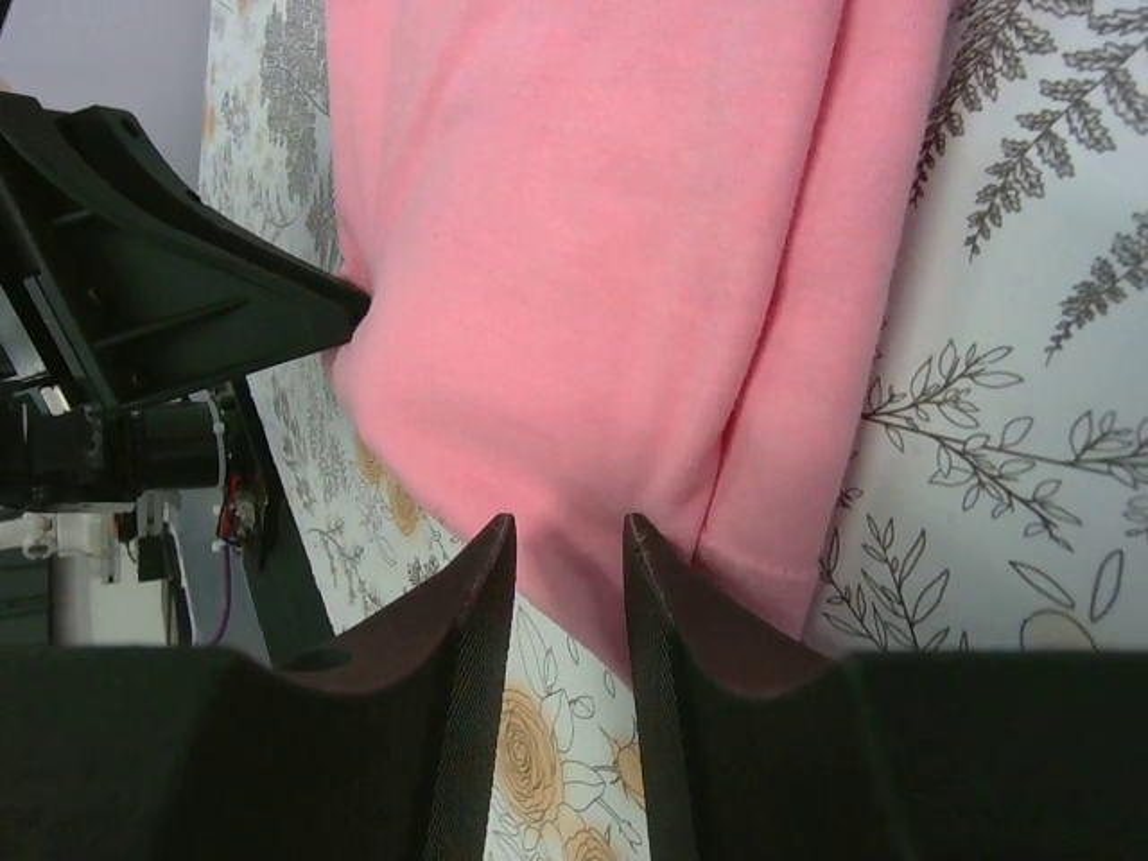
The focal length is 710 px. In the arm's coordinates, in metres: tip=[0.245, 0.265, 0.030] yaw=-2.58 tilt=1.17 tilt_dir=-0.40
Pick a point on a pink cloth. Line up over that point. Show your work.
Pink cloth: pixel (619, 214)
Where the gripper would land: (588, 527)
Gap right in the picture ≈ 0.019 m
Gap up in the picture ≈ 0.061 m
Picture right, in the arm's axes = (cos(yaw), sin(yaw)) = (cos(-2.58), sin(-2.58)) = (-0.846, -0.533)
Picture up, in the arm's axes = (-sin(yaw), cos(yaw)) = (0.533, -0.846)
Move = gap right × picture right + gap up × picture up = 0.019 × (-0.846, -0.533) + 0.061 × (0.533, -0.846) = (0.016, -0.062) m
Target = tip + move = (0.245, 0.265) + (0.016, -0.062) = (0.261, 0.203) m
Length of the move = √(0.016² + (-0.062)²) = 0.064 m
Lined up before moving (within 0.02 m)? 0.064 ≥ 0.02, so no
